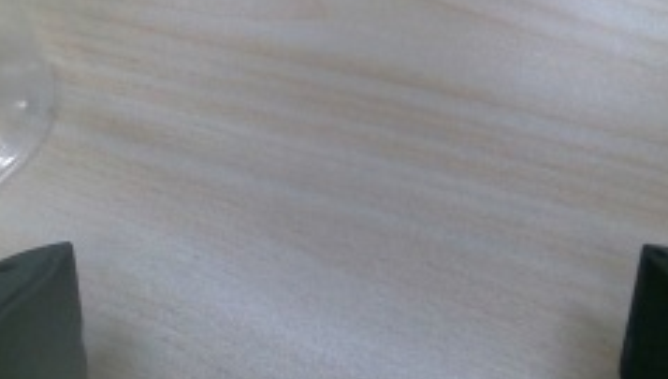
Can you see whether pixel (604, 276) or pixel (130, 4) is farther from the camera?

pixel (130, 4)

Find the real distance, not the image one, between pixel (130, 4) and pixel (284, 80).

About 42 millimetres, straight-line.

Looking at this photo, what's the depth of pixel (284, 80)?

That's 130 millimetres.

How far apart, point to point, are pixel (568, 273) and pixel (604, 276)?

It comes to 6 millimetres.

